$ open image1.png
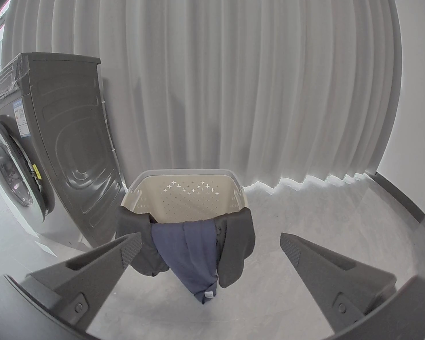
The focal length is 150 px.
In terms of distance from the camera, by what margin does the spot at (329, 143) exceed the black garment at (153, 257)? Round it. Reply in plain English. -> 52 centimeters.
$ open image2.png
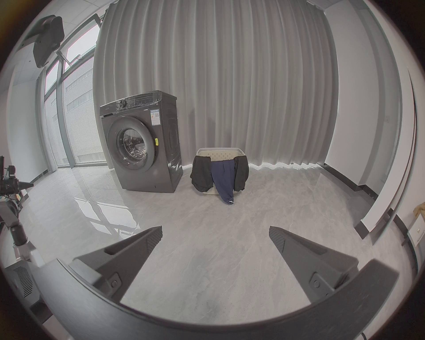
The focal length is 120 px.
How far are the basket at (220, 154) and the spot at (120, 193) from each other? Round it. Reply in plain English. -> I'd say 110 centimeters.
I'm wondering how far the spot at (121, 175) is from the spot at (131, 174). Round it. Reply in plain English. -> Around 15 centimeters, point to point.
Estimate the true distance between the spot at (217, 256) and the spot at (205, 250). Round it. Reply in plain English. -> Roughly 8 centimeters.
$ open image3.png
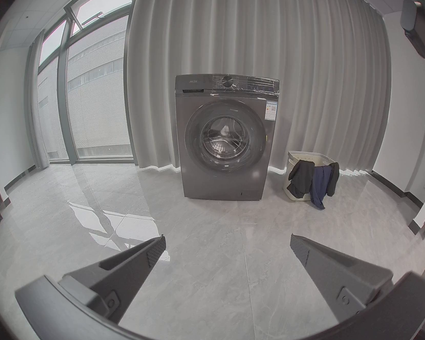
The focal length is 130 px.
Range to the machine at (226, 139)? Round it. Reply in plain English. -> The camera is 81 centimeters from the machine at (226, 139).
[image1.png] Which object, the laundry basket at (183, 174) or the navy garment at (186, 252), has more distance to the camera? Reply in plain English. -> The laundry basket is the more distant one.
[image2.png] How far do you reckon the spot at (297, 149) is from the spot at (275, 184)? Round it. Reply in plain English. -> Straight line: 75 centimeters.
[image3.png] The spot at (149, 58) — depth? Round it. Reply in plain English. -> Around 98 centimeters.
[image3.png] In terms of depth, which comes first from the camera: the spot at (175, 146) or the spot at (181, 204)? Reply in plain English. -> That would be the spot at (181, 204).
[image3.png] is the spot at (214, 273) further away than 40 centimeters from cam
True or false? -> true
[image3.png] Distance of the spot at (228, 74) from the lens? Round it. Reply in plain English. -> Maybe 62 centimeters.
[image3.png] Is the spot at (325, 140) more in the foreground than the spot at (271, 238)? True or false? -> false
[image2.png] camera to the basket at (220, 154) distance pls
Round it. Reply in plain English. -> That's 108 centimeters.
